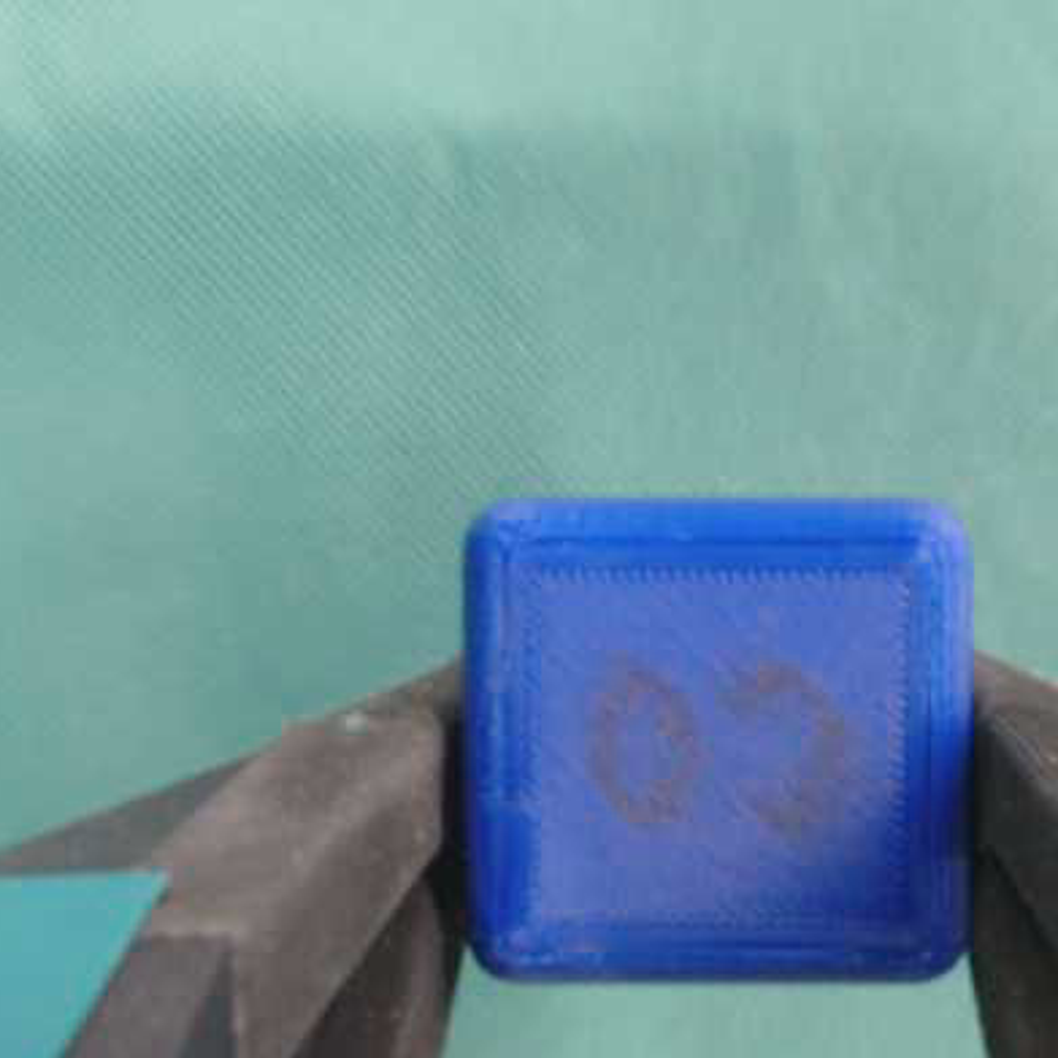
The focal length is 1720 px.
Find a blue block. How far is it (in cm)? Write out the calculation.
Pixel: (715, 737)
Endpoints: (464, 741), (970, 741)
Size in the image = 970 − 464 = 506 px
Actual size ≈ 3.9 cm
Distance = focal length × actual size / size in the image = 1720 × 3.9 / 506 = 13.3 cm
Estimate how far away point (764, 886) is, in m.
0.132
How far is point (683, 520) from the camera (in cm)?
13.3
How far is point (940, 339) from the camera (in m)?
0.206
